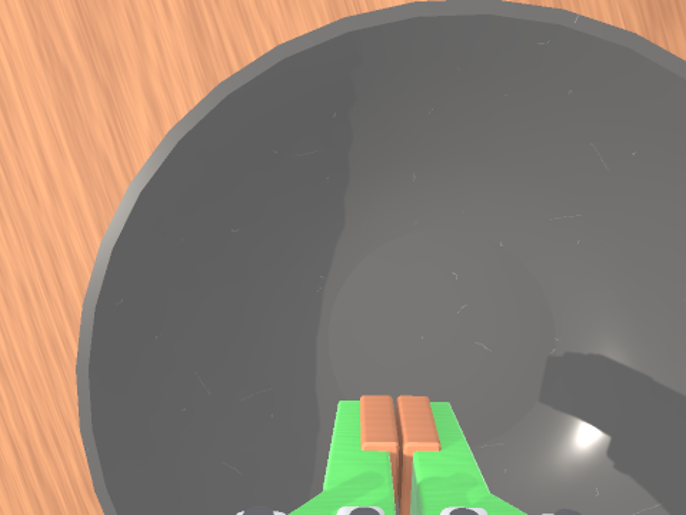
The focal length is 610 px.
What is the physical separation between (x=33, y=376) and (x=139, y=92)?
0.101m

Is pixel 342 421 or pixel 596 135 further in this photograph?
pixel 596 135

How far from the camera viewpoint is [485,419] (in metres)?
0.187

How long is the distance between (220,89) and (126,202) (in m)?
0.032

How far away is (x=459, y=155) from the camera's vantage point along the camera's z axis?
168mm

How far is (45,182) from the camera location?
0.653 feet

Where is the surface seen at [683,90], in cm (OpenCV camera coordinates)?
(6.9, -3.4, 12.1)

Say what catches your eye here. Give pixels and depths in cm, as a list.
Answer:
- bowl (462, 275): 18.3 cm

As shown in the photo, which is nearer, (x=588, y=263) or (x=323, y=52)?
(x=323, y=52)

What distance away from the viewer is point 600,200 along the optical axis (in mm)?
161

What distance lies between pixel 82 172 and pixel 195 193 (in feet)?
0.226

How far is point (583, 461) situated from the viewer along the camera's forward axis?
17.6 centimetres

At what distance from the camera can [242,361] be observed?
7.09 inches

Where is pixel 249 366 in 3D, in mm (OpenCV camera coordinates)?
(-28, 33, 182)

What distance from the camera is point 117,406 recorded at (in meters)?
0.149

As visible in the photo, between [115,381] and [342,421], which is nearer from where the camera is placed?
[342,421]

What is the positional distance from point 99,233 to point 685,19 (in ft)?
0.620

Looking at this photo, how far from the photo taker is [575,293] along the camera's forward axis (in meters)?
0.178
